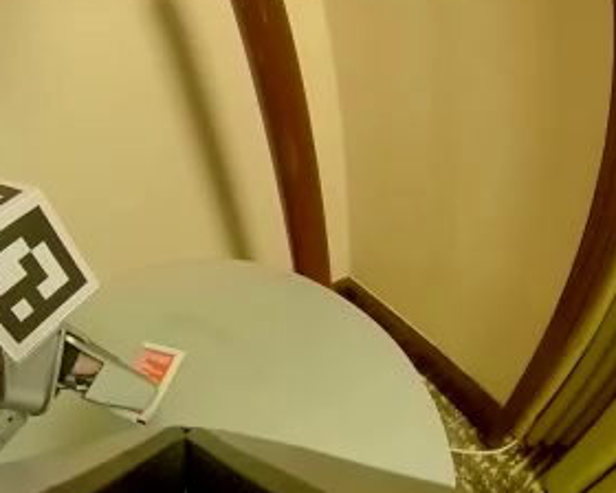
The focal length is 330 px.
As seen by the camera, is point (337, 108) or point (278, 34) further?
point (337, 108)

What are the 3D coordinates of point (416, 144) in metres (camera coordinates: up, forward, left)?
(0.200, 0.683, -0.223)

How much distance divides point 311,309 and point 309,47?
64.5 cm

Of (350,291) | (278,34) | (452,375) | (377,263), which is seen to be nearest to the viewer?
(278,34)

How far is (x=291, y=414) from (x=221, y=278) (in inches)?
7.16

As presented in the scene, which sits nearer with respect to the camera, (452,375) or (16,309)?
(16,309)

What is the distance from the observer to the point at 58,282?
0.102 metres

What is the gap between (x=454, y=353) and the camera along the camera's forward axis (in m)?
0.798

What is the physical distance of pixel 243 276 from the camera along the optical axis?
0.369 m

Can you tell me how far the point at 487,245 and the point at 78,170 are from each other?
79.1cm

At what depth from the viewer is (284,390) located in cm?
25.1

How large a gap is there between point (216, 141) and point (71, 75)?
32.6cm

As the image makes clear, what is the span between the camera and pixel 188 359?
0.272 m

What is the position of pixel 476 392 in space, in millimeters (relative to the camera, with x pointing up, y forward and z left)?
(-320, 747, -402)

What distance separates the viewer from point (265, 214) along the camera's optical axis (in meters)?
0.833

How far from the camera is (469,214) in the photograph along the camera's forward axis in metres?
0.644

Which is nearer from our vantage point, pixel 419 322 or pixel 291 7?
pixel 291 7

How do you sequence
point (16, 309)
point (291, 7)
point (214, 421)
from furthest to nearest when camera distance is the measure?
1. point (291, 7)
2. point (214, 421)
3. point (16, 309)

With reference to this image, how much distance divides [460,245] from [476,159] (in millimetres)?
176

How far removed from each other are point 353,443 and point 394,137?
642 millimetres

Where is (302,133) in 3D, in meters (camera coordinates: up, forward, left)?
(0.152, 0.449, 0.002)

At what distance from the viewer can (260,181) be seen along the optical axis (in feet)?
2.580

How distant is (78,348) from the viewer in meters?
0.136
